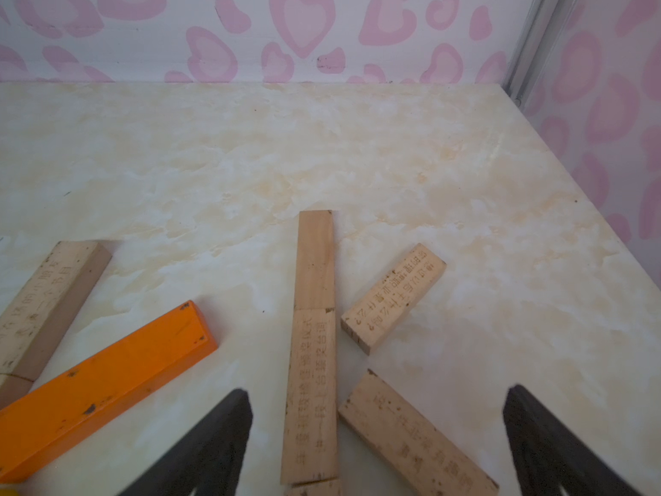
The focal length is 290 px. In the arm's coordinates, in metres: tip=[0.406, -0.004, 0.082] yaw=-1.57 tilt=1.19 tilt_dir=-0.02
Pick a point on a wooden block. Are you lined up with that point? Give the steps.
Wooden block: pixel (434, 466)
Spot straight below the gripper: (366, 436)
Gap right in the image ~ 0.031 m
Gap up in the image ~ -0.010 m
Image right, in the arm's axes = (cos(yaw), sin(yaw)) = (cos(-1.57), sin(-1.57)) = (0.001, -1.000)
Image up, in the arm's axes = (-sin(yaw), cos(yaw)) = (1.000, 0.001)
Move = gap right * image right + gap up * image up = 0.031 * (0.001, -1.000) + (-0.010) * (1.000, 0.001) = (-0.010, -0.031) m
New position = tip + move = (0.406, -0.004) + (-0.010, -0.031) = (0.396, -0.035) m
Length of the move = sqrt((-0.010)**2 + (-0.031)**2) = 0.033 m
Lined up (within 0.02 m)? 0.033 >= 0.02, so no
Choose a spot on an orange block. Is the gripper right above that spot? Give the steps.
Orange block: pixel (64, 411)
Spot straight below the gripper: (366, 436)
Gap right in the image ~ -0.140 m
Gap up in the image ~ 0.005 m
Image right, in the arm's axes = (cos(yaw), sin(yaw)) = (cos(-1.57), sin(-1.57)) = (0.001, -1.000)
Image up, in the arm's axes = (-sin(yaw), cos(yaw)) = (1.000, 0.001)
Move = gap right * image right + gap up * image up = -0.140 * (0.001, -1.000) + 0.005 * (1.000, 0.001) = (0.005, 0.140) m
New position = tip + move = (0.406, -0.004) + (0.005, 0.140) = (0.411, 0.136) m
Length of the move = sqrt(0.005**2 + 0.140**2) = 0.140 m
Lined up (within 0.02 m)? 0.140 >= 0.02, so no
